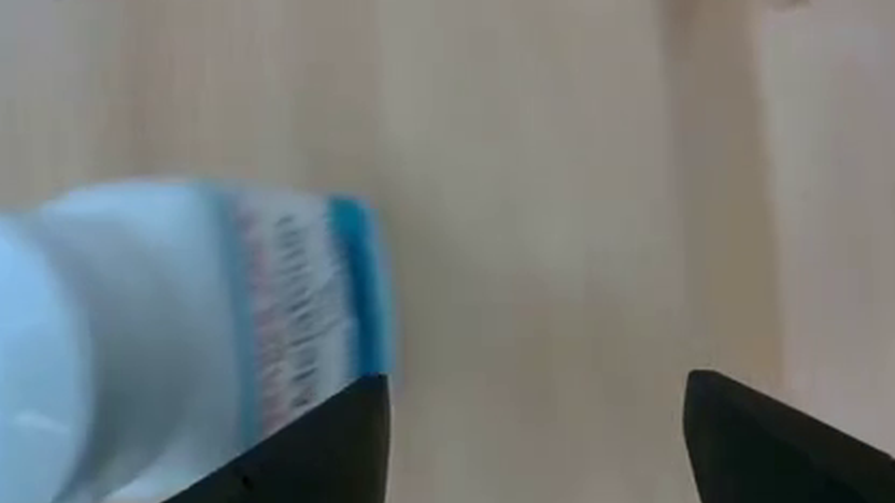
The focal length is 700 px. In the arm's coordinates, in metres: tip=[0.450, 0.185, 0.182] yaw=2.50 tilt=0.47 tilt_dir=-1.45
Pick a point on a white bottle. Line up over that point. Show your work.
White bottle: pixel (3, 377)
Where the gripper would land: (579, 375)
Gap right in the image: about -0.052 m
Gap up in the image: about 0.009 m
Image right, in the arm's axes = (cos(yaw), sin(yaw)) = (cos(2.50), sin(2.50)) = (-0.801, 0.598)
Image up, in the arm's axes = (-sin(yaw), cos(yaw)) = (-0.598, -0.801)
Move = gap right * image right + gap up * image up = -0.052 * (-0.801, 0.598) + 0.009 * (-0.598, -0.801) = (0.036, -0.038) m
New position = tip + move = (0.450, 0.185) + (0.036, -0.038) = (0.486, 0.147) m
Distance to move = sqrt(0.036^2 + (-0.038)^2) = 0.052 m
Lined up before the move (within 0.02 m)? 0.052 >= 0.02, so no
